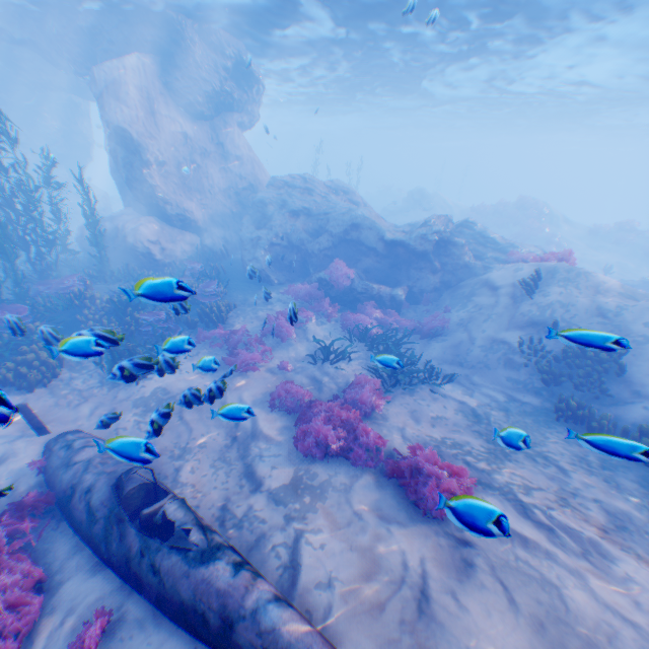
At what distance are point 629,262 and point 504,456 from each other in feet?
90.8

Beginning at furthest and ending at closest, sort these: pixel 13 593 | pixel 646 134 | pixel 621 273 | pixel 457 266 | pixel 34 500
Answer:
pixel 646 134 > pixel 621 273 > pixel 457 266 > pixel 34 500 > pixel 13 593

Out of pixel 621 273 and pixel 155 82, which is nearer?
pixel 155 82

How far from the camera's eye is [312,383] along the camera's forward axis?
1024cm

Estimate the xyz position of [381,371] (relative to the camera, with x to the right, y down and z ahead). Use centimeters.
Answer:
(190, 156, 1073)

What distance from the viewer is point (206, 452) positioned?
757 centimetres

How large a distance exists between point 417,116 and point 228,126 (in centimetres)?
3174

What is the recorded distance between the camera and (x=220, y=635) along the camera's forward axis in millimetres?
3881

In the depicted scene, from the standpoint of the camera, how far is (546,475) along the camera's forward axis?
643cm

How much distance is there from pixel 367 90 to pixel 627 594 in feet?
118

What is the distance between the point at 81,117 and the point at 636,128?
62.1 meters

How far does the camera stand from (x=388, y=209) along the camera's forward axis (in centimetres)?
3469

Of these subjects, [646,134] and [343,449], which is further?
[646,134]

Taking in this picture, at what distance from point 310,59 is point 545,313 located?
74.3 ft

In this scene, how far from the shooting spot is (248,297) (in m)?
14.5

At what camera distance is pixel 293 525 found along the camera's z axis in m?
5.52

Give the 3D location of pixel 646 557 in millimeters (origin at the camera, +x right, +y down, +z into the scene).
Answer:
(4779, 3454, 4816)

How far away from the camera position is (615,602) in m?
4.07

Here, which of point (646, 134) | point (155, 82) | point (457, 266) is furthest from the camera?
point (646, 134)

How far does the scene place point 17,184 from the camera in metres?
11.5

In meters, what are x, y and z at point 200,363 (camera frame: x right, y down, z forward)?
(-2.41, 0.76, 6.29)

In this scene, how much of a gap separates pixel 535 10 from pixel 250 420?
67.2 feet

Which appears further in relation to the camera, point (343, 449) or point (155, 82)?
point (155, 82)
